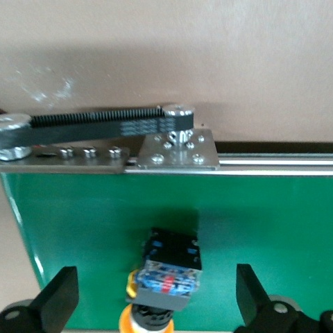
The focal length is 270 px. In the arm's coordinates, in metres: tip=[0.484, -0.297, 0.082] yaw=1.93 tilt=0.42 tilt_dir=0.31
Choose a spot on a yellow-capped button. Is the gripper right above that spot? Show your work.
Yellow-capped button: at (172, 268)
Going straight down, the gripper lands at: (158, 271)
Gap right in the image ≈ 0.008 m
Gap up in the image ≈ 0.004 m
Image right, in the arm's axes = (cos(yaw), sin(yaw)) = (cos(1.93), sin(1.93)) = (-0.352, 0.936)
Image up, in the arm's axes = (-sin(yaw), cos(yaw)) = (-0.936, -0.352)
Move = gap right × image right + gap up × image up = 0.008 × (-0.352, 0.936) + 0.004 × (-0.936, -0.352) = (-0.007, 0.006) m
Target = tip + move = (0.484, -0.297) + (-0.007, 0.006) = (0.477, -0.291) m
Distance to move = √((-0.007)² + 0.006²) = 0.009 m
Lined up (within 0.02 m)? 0.009 < 0.02, so yes
